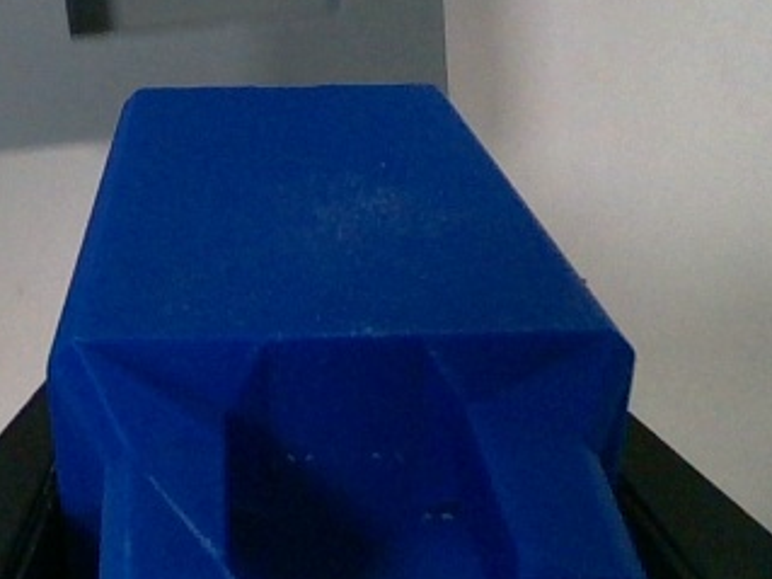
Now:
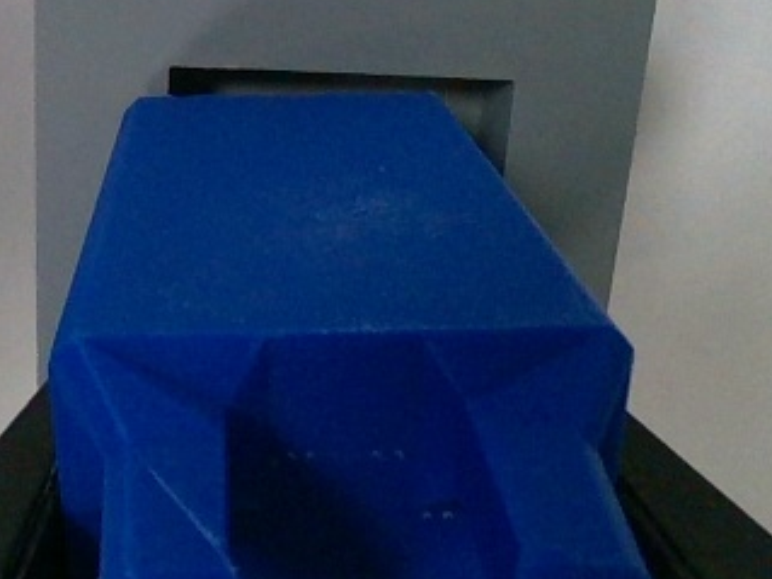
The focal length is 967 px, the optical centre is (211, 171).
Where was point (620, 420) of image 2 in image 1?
on the gripper
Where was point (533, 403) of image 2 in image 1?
on the gripper
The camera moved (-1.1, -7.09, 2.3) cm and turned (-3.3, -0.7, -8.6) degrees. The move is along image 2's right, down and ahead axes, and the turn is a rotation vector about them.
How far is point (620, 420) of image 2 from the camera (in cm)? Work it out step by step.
Match in image 1: it moves with the camera, so can't triangulate
Depth: about 7.2 cm
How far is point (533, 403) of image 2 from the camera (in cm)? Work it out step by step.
Match in image 1: it moves with the camera, so can't triangulate
Depth: about 7.1 cm
